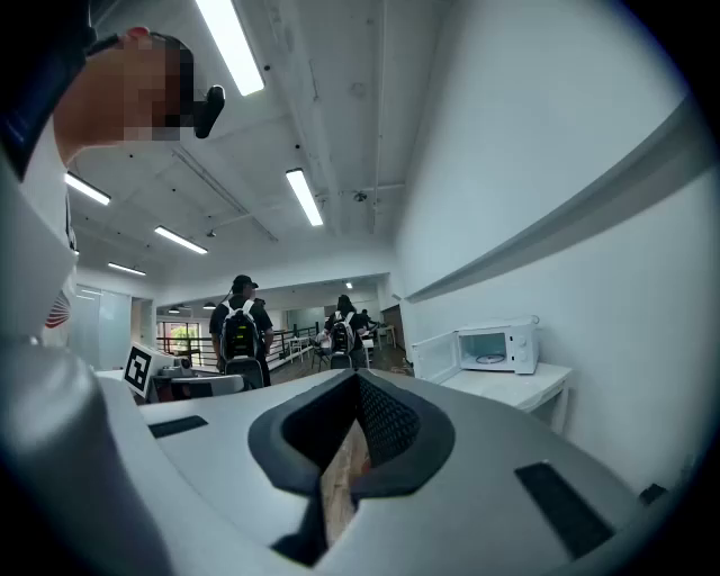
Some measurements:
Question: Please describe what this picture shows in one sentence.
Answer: The picture is a fisheye view of a white-walled room with long ceiling lights, in which a white microwave stands open on a white table at the right, people wearing backpacks stand in the background, and a person is partly visible at the upper left.

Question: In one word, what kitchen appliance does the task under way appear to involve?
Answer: Microwave

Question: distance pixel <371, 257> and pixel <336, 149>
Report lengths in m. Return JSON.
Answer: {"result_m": 2.42}

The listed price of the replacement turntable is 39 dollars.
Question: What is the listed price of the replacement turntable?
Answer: 39 dollars

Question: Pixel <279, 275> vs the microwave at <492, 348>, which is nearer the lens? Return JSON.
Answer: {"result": "microwave at <492, 348>"}

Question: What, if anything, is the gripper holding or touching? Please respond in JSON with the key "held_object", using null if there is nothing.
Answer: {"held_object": null}

